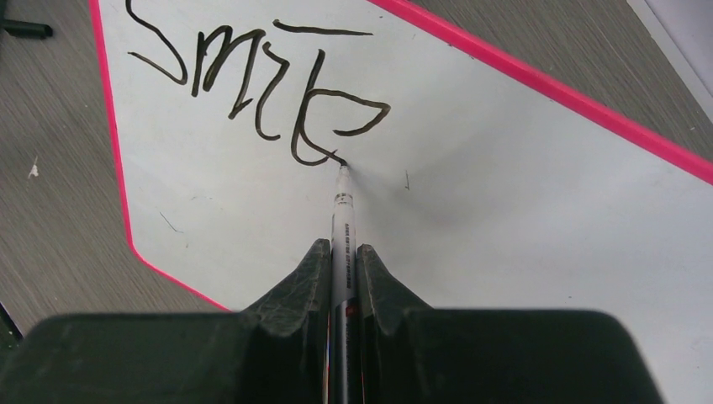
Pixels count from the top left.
What depth does the camera see the spot at pixel (300,268) at? -> 0.112 m
What distance separates the white marker at (343,227) from the camera? -> 0.142 m
Can you tell how far the spot at pixel (60,234) is from the camera? -> 0.363 m
distance camera the spot at pixel (211,183) -> 0.235 m
Need to know if the spot at pixel (219,256) is further from the camera than the spot at pixel (194,165). True or false? -> true
Could you estimate how far the spot at pixel (134,192) is from the camera? -> 0.272 m
